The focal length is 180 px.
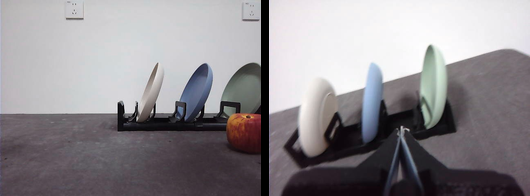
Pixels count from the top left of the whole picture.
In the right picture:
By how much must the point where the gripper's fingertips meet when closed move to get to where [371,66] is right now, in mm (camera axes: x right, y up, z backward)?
(-68, 92, -260)

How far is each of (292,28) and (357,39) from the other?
0.238 m

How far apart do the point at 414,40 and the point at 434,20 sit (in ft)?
0.338

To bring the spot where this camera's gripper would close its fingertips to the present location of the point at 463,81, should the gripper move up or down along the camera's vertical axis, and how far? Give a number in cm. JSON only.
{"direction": "up", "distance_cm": 8.1}

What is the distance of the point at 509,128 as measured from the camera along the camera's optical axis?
39.3cm

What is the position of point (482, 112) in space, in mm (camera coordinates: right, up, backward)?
(199, -37, -463)

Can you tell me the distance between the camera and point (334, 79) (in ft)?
2.605

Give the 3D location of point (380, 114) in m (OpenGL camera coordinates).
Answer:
(-0.052, -0.041, -0.434)

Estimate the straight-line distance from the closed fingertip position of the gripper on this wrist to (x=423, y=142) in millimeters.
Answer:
310

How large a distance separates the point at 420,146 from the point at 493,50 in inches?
31.02

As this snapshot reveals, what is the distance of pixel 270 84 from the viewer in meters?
0.788

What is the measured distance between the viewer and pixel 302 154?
1.511 ft

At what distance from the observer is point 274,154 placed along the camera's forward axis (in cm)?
55.5

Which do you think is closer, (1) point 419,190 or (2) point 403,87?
(1) point 419,190

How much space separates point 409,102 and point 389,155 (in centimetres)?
51.3

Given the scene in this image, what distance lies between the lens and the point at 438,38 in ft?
2.397

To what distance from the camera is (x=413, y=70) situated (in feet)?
2.601

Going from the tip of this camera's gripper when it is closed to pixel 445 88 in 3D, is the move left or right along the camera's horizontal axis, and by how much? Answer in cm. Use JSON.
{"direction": "right", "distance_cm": 8.4}

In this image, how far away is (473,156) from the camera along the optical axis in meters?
0.359

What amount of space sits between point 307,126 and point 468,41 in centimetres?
65.4

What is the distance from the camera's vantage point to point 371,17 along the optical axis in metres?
0.681

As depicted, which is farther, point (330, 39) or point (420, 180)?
point (330, 39)

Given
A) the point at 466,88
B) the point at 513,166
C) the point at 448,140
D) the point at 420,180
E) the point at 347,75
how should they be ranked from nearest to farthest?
the point at 420,180
the point at 513,166
the point at 448,140
the point at 466,88
the point at 347,75

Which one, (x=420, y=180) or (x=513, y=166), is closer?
(x=420, y=180)

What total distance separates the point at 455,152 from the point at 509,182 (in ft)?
1.131

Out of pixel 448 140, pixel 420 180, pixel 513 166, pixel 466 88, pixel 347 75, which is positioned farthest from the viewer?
pixel 347 75

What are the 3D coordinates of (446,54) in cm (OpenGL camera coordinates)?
(18.0, 17.8, -76.4)
